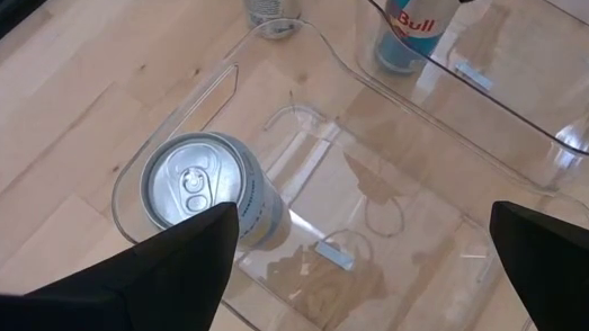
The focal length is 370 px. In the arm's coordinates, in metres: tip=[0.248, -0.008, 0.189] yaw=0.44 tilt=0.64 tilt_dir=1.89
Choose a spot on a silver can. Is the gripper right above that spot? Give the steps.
Silver can: pixel (203, 190)
Where the gripper would land: (324, 249)
Error right in the image ≈ -0.071 m
Error up in the image ≈ 0.026 m
Image right, in the arm's axes = (cos(yaw), sin(yaw)) = (cos(0.44), sin(0.44)) = (0.905, 0.426)
Image up, in the arm's axes = (-sin(yaw), cos(yaw)) = (-0.426, 0.905)
Move = error right · image right + error up · image up = -0.071 · (0.905, 0.426) + 0.026 · (-0.426, 0.905) = (-0.075, -0.007) m
Goal = tip + move = (0.248, -0.008) + (-0.075, -0.007) = (0.173, -0.015) m
Distance to move = √((-0.075)² + (-0.007)²) = 0.075 m
Lined up (within 0.02 m)? 0.075 ≥ 0.02, so no
